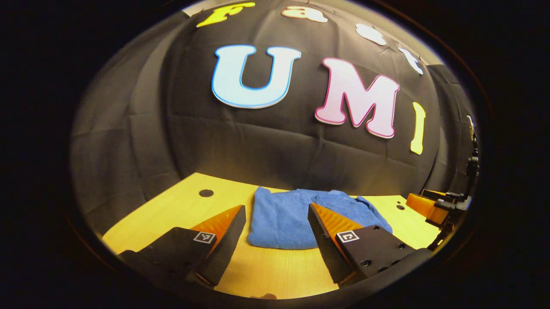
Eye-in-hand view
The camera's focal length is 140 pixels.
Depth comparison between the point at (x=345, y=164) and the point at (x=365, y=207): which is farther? The point at (x=345, y=164)
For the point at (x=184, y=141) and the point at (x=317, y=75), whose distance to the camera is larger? The point at (x=184, y=141)
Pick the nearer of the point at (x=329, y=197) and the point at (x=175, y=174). The point at (x=329, y=197)
